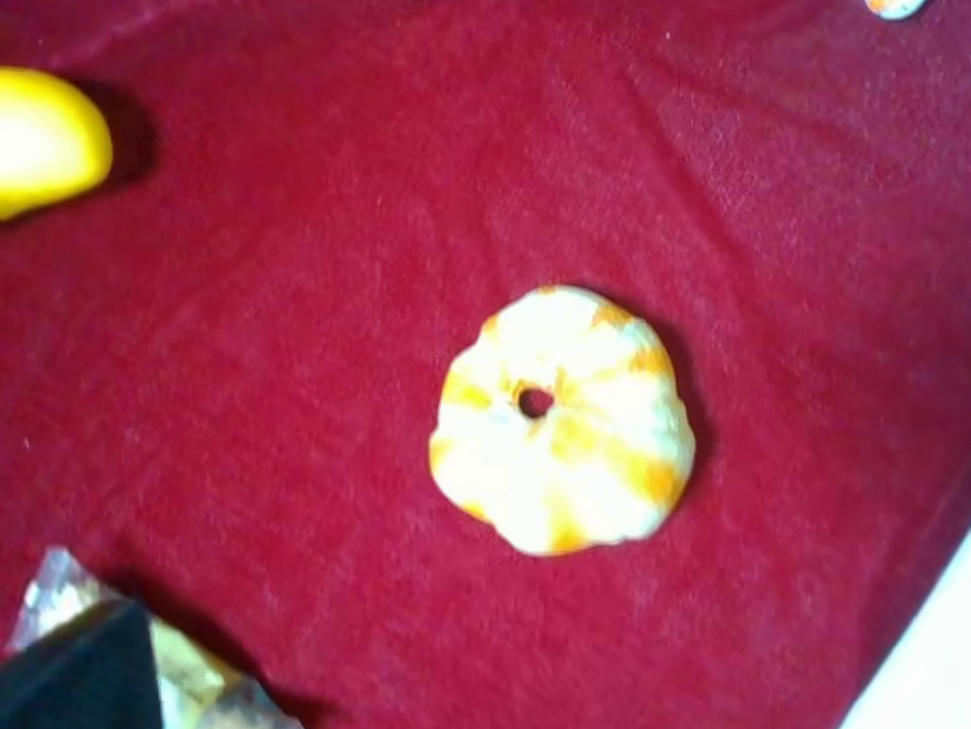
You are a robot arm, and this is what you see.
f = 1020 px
1. Would the pumpkin near (x=561, y=421) make it through a 6 cm-wide passage? (Y/N)
N.
2. From the camera, how far is the pumpkin near (x=561, y=421)?
Roughly 40.7 cm.
